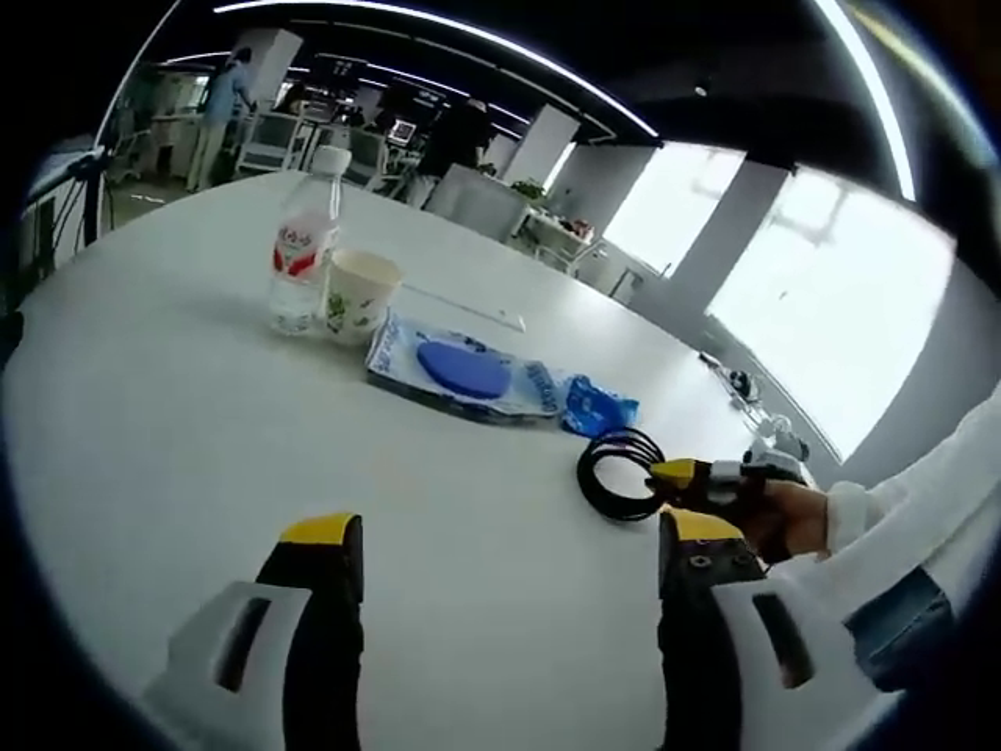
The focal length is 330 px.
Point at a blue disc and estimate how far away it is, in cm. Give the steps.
Location: (471, 374)
Edges: (419, 361), (511, 382)
Span in pixels = √((511 − 419)² + (382 − 361)²) = 94 px
True span ≈ 10.6 cm
Depth = focal length × true span / span in pixels = 330 × 10.6 / 94 = 37.2 cm
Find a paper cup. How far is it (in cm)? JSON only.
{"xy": [363, 280], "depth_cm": 25.1}
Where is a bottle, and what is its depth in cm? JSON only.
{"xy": [310, 222], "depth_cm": 21.2}
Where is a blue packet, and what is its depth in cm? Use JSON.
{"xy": [596, 410], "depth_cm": 42.6}
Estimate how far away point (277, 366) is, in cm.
23.4
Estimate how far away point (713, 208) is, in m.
2.57
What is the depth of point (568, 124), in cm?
453.2
